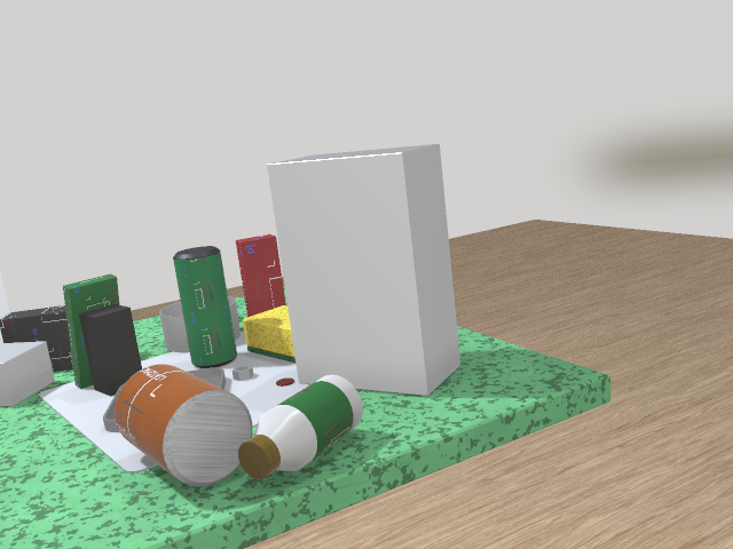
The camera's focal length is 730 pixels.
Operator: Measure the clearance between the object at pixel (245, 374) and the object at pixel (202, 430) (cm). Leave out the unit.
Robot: 12
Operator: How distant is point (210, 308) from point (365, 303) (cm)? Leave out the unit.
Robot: 22
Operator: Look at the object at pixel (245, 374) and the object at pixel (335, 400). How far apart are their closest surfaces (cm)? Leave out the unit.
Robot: 16
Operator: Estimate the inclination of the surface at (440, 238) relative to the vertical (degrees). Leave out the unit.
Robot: 0
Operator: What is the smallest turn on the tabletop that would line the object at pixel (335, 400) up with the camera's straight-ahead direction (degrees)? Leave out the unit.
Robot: 34
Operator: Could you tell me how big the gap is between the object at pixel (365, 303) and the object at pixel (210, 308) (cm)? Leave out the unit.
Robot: 12
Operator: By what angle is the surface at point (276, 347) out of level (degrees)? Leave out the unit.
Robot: 88
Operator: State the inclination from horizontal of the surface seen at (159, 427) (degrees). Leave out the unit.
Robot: 61
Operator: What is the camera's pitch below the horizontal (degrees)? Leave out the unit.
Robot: 12
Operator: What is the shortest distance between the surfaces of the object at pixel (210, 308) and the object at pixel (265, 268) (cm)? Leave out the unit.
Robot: 9
